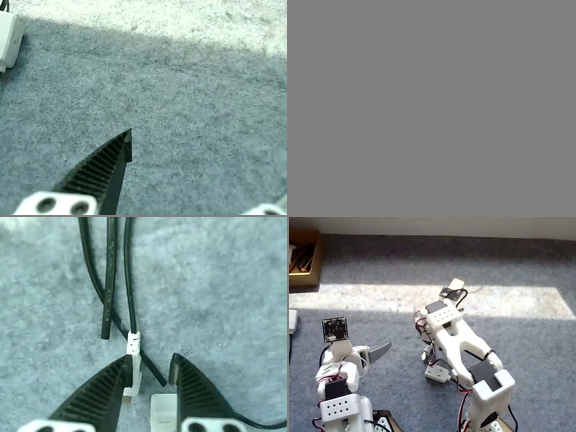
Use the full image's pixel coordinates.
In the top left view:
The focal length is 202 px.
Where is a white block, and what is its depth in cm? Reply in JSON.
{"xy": [9, 40], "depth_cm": 18.7}
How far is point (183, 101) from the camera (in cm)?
18.2
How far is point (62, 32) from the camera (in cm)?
21.8
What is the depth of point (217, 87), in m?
0.183
